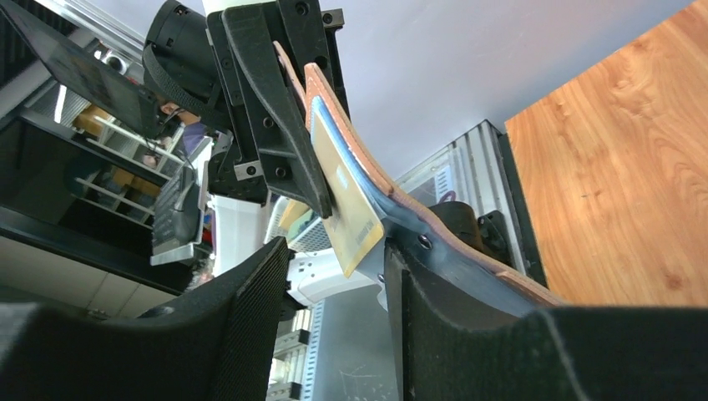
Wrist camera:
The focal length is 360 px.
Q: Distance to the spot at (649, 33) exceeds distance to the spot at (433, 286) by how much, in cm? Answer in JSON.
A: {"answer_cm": 39.3}
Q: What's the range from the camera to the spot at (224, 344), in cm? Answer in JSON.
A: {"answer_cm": 7.7}
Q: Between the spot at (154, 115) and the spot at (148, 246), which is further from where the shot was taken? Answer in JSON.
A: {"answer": "spot at (148, 246)"}
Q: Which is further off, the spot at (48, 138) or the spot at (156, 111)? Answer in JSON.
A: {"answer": "spot at (48, 138)"}
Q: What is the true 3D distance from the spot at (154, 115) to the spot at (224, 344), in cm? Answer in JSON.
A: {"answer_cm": 60.5}
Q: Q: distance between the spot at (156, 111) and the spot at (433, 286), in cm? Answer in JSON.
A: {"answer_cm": 59.3}
